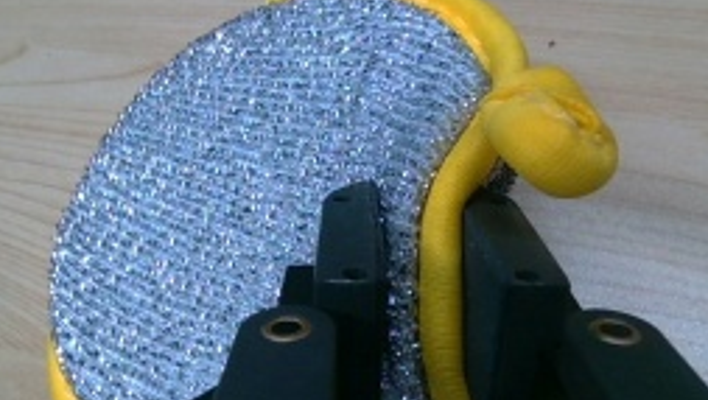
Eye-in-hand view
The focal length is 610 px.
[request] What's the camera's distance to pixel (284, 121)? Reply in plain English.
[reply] In this image, the depth of pixel (284, 121) is roughly 11.9 cm.
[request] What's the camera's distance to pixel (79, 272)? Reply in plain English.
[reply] In this image, the depth of pixel (79, 272) is roughly 12.5 cm.
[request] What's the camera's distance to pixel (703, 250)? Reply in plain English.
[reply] In this image, the depth of pixel (703, 250) is roughly 12.2 cm.
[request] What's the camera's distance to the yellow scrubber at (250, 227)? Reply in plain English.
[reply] In this image, the depth of the yellow scrubber at (250, 227) is roughly 11.0 cm.
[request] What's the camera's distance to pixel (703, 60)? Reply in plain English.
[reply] In this image, the depth of pixel (703, 60) is roughly 14.5 cm.
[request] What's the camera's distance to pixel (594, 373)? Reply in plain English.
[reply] In this image, the depth of pixel (594, 373) is roughly 6.2 cm.
